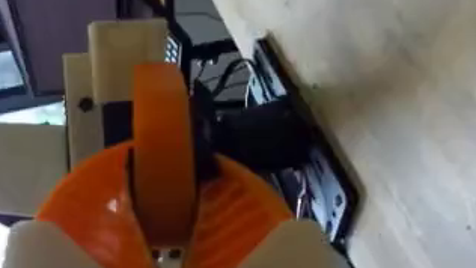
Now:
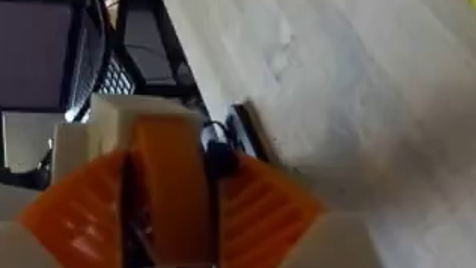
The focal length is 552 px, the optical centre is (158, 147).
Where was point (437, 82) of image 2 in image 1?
out of view
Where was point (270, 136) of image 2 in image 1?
[290, 60]
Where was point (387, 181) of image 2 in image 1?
[381, 75]
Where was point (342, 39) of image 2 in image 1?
out of view
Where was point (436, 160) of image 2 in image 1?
[414, 44]
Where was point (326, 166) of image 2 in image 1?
[335, 75]
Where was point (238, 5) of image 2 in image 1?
out of view
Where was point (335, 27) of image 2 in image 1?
out of view
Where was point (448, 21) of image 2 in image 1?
out of view
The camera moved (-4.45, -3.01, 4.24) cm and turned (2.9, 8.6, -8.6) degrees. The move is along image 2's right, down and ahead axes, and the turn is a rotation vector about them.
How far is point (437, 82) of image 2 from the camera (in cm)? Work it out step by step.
Match in image 1: out of view, so can't triangulate
Depth by eye ≈ 29.0 cm
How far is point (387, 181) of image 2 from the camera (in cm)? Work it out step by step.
Match in image 1: (381, 75)
Lens distortion: small
With the camera's turn undone = (381, 75) rotated by (-2.9, -8.6, 8.6) degrees = (295, 132)
Parallax in x = 295 − 387 = -92 px
Pixels from centre = 295 − 158 = 137 px
Depth = (focal length × move right − pixels from centre × move ahead) ÷ parallax = (552 × (-4.45) − 137 × 4.24) ÷ (-92) = (-2456.4 − 580.88) ÷ (-92) = -3037.28 ÷ (-92) = 33.0 cm
